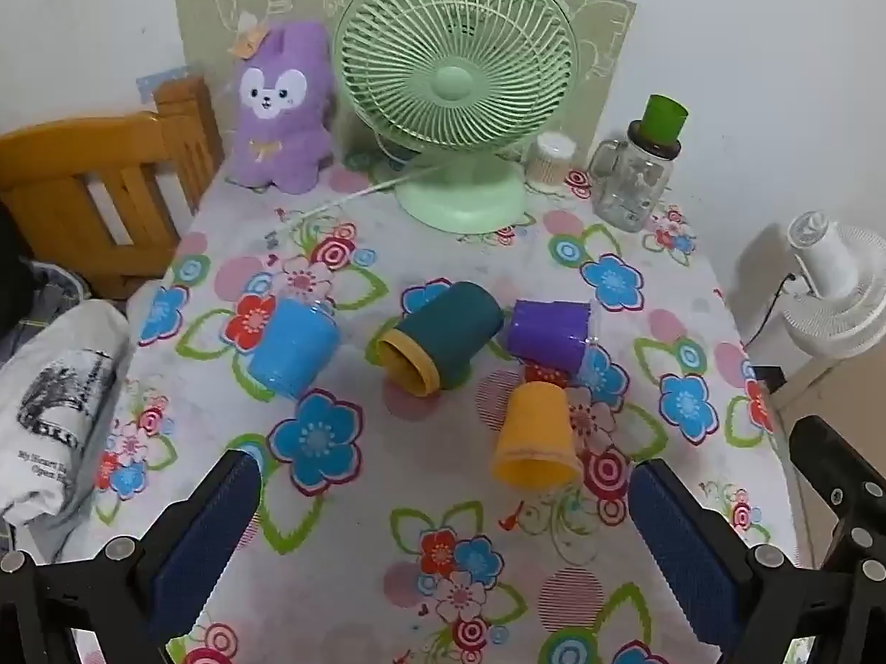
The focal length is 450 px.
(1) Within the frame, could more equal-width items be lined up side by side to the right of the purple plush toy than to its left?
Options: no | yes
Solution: yes
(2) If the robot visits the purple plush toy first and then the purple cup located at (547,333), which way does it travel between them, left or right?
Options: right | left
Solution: right
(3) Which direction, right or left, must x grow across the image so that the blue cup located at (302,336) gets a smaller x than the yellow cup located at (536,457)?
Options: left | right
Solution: right
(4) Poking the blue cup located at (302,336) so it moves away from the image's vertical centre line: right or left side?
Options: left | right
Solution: right
